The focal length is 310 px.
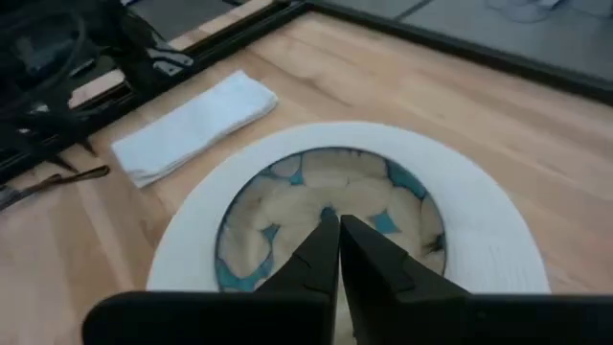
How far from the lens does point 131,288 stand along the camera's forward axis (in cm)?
31.9

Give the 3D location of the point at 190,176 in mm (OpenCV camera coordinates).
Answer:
(-156, 4, 409)

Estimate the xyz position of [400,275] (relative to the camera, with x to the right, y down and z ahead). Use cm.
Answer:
(1.9, 2.1, 6.3)

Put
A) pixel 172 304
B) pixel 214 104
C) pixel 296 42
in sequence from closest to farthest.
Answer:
pixel 172 304 → pixel 214 104 → pixel 296 42

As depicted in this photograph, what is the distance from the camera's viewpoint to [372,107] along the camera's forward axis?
17.10 inches

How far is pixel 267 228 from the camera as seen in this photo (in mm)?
324

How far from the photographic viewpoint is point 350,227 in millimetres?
92

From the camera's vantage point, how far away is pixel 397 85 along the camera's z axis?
1.495 ft

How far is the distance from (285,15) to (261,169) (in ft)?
1.337

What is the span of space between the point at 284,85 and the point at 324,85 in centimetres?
6.6

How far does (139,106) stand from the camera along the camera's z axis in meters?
0.537

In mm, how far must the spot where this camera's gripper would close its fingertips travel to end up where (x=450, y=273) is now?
211

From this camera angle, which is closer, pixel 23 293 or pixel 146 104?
pixel 23 293

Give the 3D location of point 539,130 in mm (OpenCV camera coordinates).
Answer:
(271, -50, 360)

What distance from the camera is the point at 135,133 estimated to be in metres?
0.481

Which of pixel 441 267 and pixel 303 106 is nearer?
pixel 441 267

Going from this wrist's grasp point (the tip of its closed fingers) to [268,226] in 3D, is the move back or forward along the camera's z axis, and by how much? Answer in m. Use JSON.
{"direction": "forward", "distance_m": 0.217}

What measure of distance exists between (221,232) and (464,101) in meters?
0.349

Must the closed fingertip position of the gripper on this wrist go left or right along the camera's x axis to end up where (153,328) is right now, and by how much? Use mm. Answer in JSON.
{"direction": "left", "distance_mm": 28}

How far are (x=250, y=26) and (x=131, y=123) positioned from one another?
1.030 ft

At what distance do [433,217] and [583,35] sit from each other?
225.2 cm

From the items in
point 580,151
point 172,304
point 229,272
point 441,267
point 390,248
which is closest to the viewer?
point 172,304

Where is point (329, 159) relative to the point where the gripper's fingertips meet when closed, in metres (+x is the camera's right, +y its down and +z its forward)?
(0.013, -0.035, 0.246)

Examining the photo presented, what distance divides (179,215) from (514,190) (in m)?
0.370

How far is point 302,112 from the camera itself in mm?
454

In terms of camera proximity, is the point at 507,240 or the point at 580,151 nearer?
the point at 507,240

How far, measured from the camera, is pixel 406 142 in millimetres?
378
